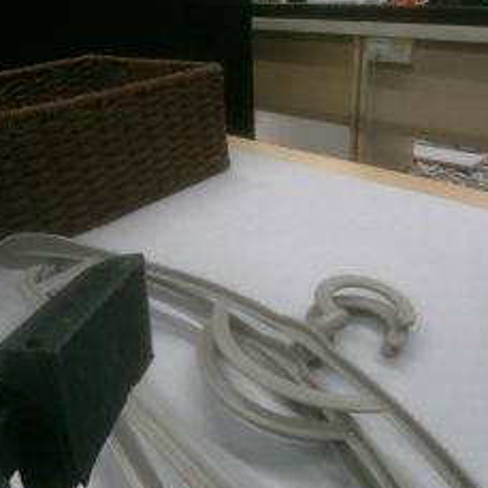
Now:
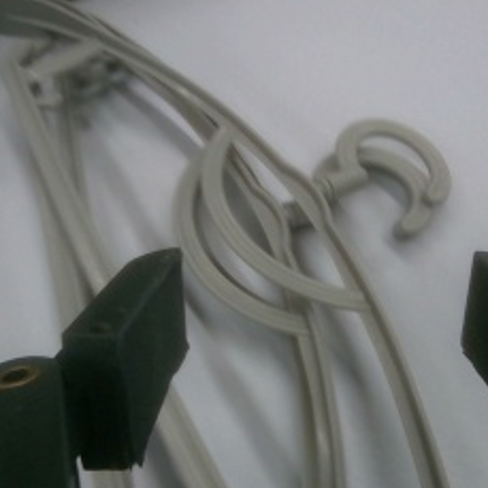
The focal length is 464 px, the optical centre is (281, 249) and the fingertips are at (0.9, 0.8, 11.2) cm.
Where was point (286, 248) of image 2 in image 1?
[307, 374]
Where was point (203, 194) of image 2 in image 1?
[220, 348]
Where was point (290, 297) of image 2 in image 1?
[326, 413]
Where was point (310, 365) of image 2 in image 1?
[368, 460]
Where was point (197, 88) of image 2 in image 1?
[188, 276]
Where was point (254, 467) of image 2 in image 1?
out of view
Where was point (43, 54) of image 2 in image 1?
[52, 273]
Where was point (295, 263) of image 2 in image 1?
[317, 386]
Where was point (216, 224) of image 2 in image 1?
[239, 371]
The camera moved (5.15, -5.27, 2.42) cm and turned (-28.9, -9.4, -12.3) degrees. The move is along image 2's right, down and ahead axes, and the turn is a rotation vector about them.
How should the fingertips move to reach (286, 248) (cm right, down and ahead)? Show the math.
Same point in image 1: (307, 374)
Lens distortion: small
Corrected for the turn = (307, 374) rotated by (28.9, 9.4, 12.3) degrees = (383, 148)
Disparity in y = 148 - 248 = -100 px
Pixels from centre = 148 - 249 = -101 px
Depth = (focal length · move down - pixels from centre · move ahead) / disparity = (464 · (-5.27) - (-101) · 2.42) / (-100) = (-2445.28 - (-244.42)) / (-100) = -2200.86 / (-100) = 22.0 cm
Right of the camera = (x - centre x) · depth / focal length = (286 - 281) · 22.0 / 464 = 0.2 cm
Down from the camera = (y - centre y) · depth / focal length = (248 - 249) · 22.0 / 464 = 0.0 cm
Offset = (right, down, depth) - fingertips = (0.2, 0.0, 22.0) - (0.9, 0.8, 11.2) = (-0.7, -0.8, 10.8) cm
Between the fingers? no
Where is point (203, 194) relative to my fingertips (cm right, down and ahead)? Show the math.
Same point in image 1: (220, 348)
Lens distortion: small
Corrected for the turn = (220, 348) rotated by (28.9, 9.4, 12.3) degrees = (303, 103)
Disparity in x = 303 - 203 = 100 px
Pixels from centre = 303 - 281 = 22 px
Depth = (focal length · move right - pixels from centre · move ahead) / disparity = (464 · 5.15 - 22 · 2.42) / 100 = (2389.6 - 53.24) / 100 = 2336.36 / 100 = 23.4 cm
Right of the camera = (x - centre x) · depth / focal length = (203 - 281) · 23.4 / 464 = -3.9 cm
Down from the camera = (y - centre y) · depth / focal length = (194 - 249) · 23.4 / 464 = -2.8 cm
Offset = (right, down, depth) - fingertips = (-3.9, -2.8, 23.4) - (0.9, 0.8, 11.2) = (-4.8, -3.6, 12.2) cm
Between the fingers? no
